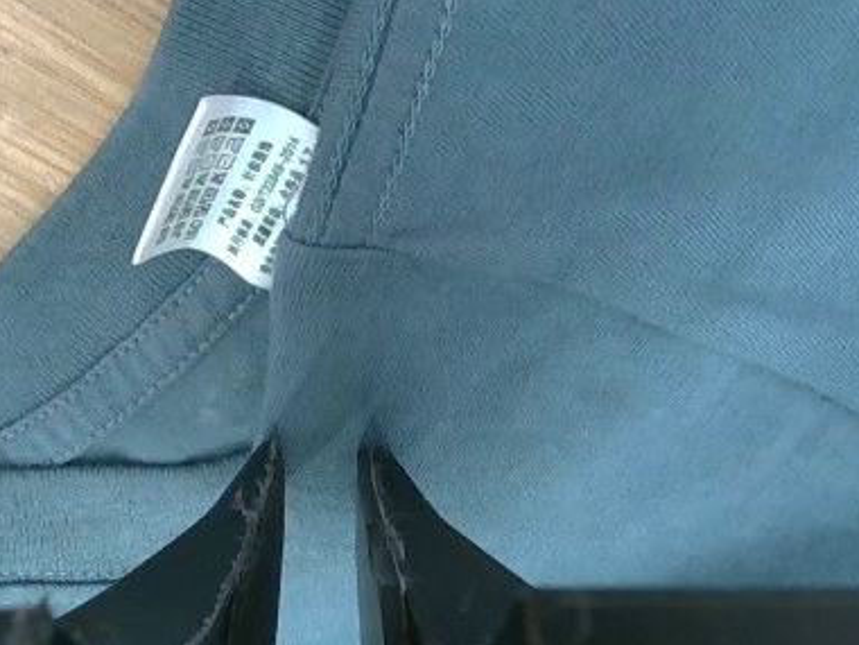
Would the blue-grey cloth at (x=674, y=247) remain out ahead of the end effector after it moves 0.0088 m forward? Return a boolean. True
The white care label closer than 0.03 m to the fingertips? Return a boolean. False
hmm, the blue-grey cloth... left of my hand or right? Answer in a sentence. In the photo, the blue-grey cloth is found to the right of the gripper.
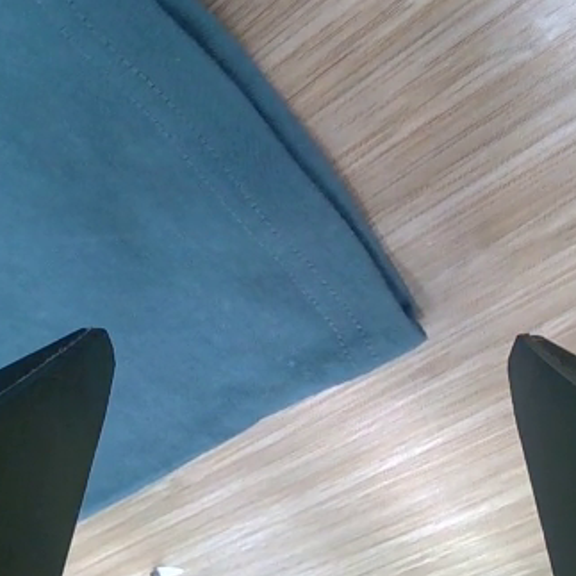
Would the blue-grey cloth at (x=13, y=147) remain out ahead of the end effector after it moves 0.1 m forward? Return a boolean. False
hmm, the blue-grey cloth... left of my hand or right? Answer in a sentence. In the photo, the blue-grey cloth is found to the left of the gripper.
